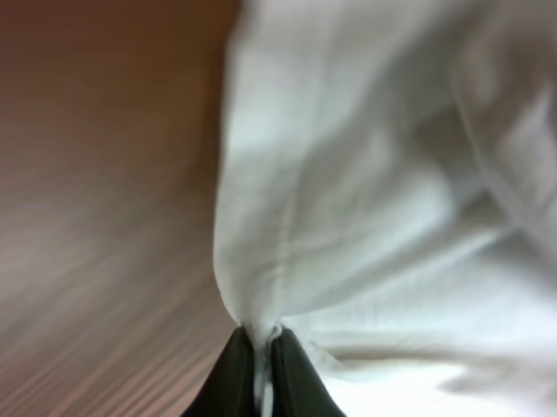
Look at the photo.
Question: depth of the spot at pixel (186, 159)
Answer: About 105 mm

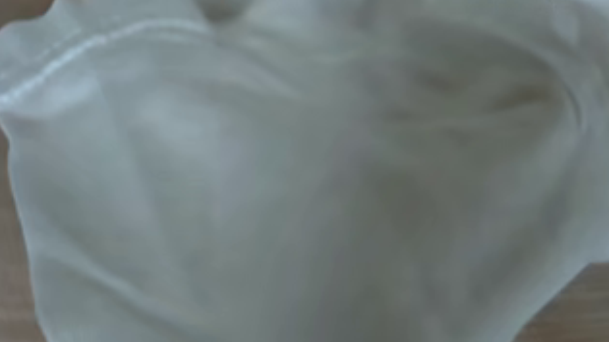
Question: depth of the spot at pixel (476, 26)
Answer: About 298 mm

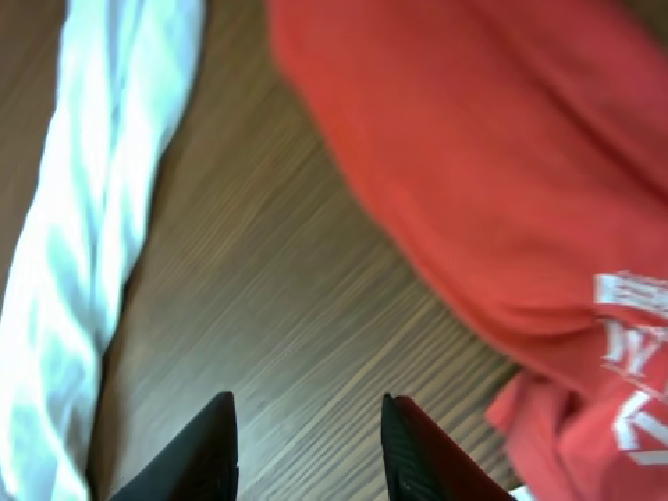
Question: depth of the spot at pixel (359, 107)
Answer: About 263 mm

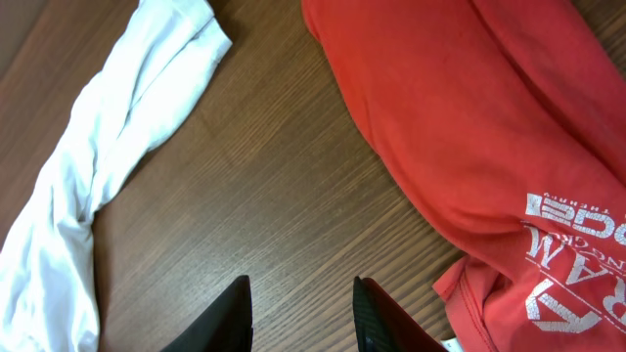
Question: depth of the spot at pixel (487, 29)
Answer: About 217 mm

